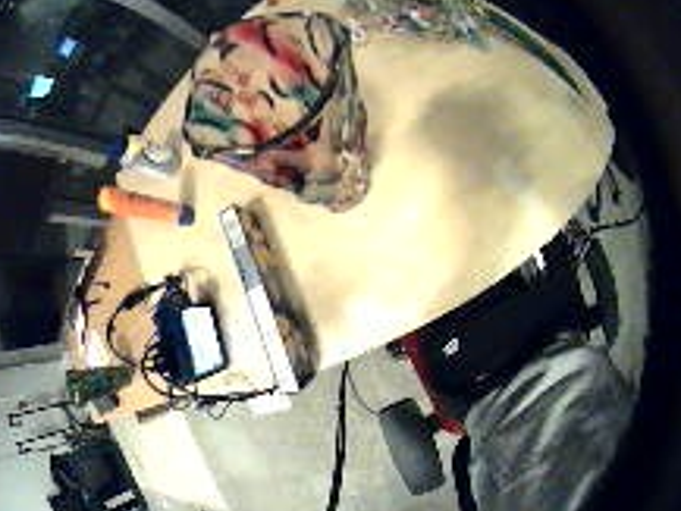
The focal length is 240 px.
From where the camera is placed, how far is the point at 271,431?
3.854ft

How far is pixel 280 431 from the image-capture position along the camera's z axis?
1.17m

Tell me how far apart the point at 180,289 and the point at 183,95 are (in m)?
0.50

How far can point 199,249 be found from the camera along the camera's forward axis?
0.40 metres

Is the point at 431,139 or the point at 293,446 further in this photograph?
the point at 293,446

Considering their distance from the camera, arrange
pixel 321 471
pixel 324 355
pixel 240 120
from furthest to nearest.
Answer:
pixel 321 471
pixel 324 355
pixel 240 120

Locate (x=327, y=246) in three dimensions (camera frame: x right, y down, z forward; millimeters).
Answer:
(-17, -14, 361)

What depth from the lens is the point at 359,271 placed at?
0.35 metres

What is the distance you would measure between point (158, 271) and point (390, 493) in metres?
1.56

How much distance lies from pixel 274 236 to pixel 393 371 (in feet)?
3.29

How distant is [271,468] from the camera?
112.9cm

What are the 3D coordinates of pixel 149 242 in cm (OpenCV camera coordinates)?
(-41.3, -4.5, 43.4)

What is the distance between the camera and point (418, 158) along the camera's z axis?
35.7 cm

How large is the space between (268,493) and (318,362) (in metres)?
1.63

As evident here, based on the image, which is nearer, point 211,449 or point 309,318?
point 309,318

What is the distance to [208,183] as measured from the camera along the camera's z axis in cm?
42.0

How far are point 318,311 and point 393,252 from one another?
132 millimetres

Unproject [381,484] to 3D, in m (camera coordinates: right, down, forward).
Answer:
(0.347, 1.183, 1.007)

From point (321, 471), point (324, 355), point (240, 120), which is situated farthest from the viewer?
point (321, 471)

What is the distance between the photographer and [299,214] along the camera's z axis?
14.81 inches

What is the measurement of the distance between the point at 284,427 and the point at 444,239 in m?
1.37

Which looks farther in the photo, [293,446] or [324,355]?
[293,446]

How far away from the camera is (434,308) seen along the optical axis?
325mm
